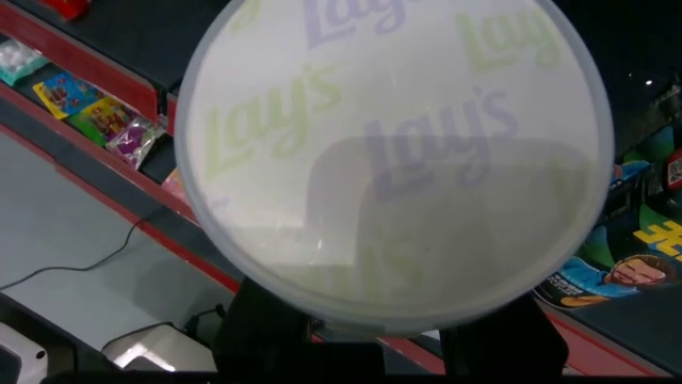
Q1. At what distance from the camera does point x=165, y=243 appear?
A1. Approx. 117.5 centimeters

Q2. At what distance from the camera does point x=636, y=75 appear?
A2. Approx. 40.6 centimeters

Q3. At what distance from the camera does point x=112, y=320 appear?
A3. Approx. 113.8 centimeters

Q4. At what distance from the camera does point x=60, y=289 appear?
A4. Approx. 116.4 centimeters

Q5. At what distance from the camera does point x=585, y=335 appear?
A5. Approx. 30.4 centimeters

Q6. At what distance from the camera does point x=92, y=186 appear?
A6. Approx. 122.6 centimeters

